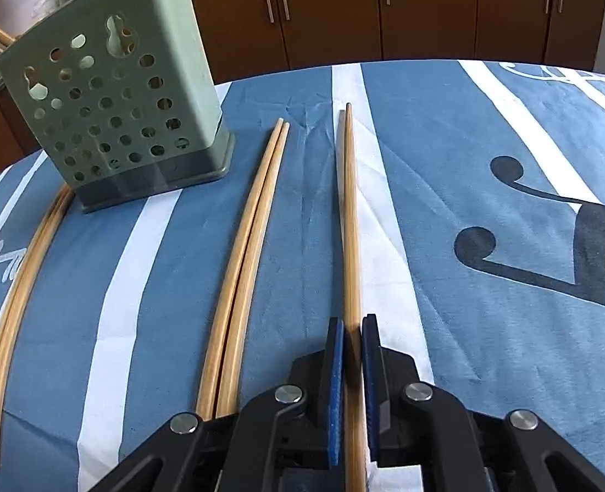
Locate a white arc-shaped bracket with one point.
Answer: no white arc-shaped bracket visible
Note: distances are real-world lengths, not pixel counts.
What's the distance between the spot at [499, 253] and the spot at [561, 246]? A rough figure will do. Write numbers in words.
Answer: four centimetres
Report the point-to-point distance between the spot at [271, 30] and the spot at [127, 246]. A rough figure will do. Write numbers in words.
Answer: one hundred twenty-three centimetres
